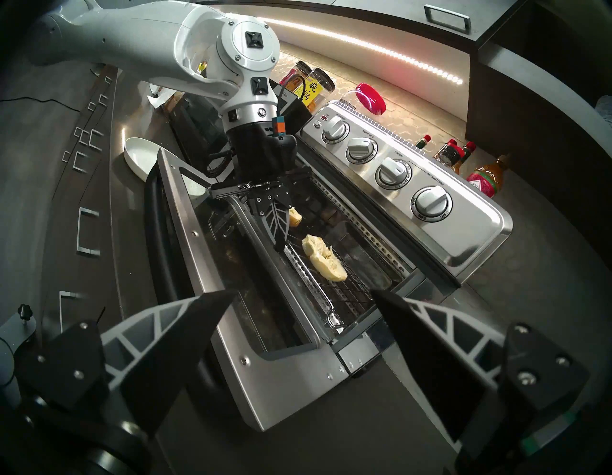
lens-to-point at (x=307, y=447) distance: 226 mm
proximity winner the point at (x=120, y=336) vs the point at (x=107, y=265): the point at (x=120, y=336)
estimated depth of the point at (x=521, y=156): 462 mm
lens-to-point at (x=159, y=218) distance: 298 mm
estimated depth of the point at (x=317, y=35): 859 mm
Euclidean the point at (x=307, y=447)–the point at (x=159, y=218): 335 mm
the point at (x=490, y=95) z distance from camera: 413 mm
